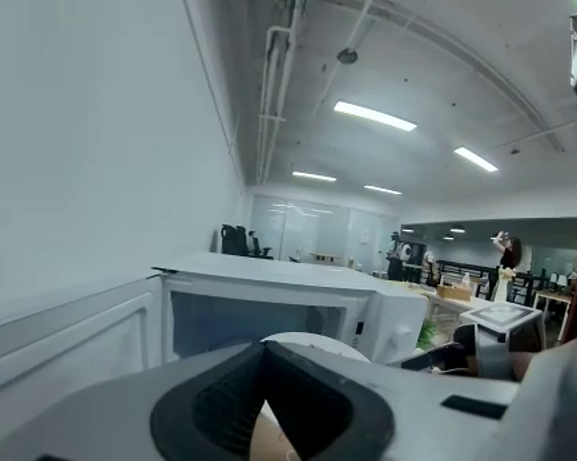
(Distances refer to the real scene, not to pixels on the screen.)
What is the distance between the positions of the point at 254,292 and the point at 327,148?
4.690 m

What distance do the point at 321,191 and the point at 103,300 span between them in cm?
530.7

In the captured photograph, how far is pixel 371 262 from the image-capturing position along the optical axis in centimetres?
526.2

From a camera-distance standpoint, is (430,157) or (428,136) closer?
(428,136)

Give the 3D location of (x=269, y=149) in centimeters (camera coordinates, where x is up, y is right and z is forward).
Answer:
(155.1, -34.1, 370.1)

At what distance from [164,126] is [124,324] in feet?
2.970

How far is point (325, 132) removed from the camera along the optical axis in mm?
3904

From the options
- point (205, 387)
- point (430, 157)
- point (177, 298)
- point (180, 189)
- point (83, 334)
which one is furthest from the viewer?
point (430, 157)

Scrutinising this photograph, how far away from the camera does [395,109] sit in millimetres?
2998

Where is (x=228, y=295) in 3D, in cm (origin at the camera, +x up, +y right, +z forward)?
(-9.5, -8.6, 27.1)

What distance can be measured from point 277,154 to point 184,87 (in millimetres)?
4243

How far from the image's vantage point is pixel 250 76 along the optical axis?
2.447m

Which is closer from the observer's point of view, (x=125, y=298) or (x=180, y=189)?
(x=125, y=298)

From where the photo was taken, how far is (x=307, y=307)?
0.492m

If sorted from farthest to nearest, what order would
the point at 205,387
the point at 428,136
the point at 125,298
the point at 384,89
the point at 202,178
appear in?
1. the point at 428,136
2. the point at 384,89
3. the point at 202,178
4. the point at 125,298
5. the point at 205,387

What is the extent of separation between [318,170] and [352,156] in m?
0.993

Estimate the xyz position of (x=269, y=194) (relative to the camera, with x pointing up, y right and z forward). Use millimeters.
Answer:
(926, -482, 5105)

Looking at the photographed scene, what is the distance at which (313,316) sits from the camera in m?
0.446

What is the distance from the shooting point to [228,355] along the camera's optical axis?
8.4cm

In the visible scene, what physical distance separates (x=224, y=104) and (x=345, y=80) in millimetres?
1968

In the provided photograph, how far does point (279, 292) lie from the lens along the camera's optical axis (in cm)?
28.7

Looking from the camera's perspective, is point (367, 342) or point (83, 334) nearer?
point (83, 334)

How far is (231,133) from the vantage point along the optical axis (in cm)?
238.5
